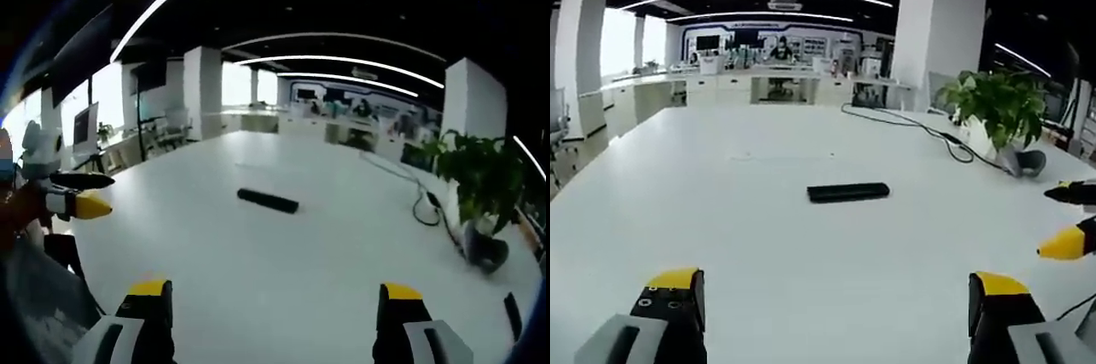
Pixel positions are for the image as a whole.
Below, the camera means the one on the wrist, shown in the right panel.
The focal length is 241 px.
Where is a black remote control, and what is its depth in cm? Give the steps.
Location: (849, 192)
Endpoints: (807, 196), (889, 190)
Apparent size = sqrt((889 - 807)**2 + (196 - 190)**2) = 82 px
True size ~ 15.2 cm
Depth = focal length * true size / apparent size = 241 * 15.2 / 82 = 44.7 cm
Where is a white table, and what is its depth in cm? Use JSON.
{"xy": [747, 238], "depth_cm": 29.8}
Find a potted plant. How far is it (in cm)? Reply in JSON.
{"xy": [998, 107], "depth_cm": 59.7}
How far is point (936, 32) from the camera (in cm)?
264.1
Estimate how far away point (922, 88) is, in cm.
287.4
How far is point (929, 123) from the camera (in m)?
1.029
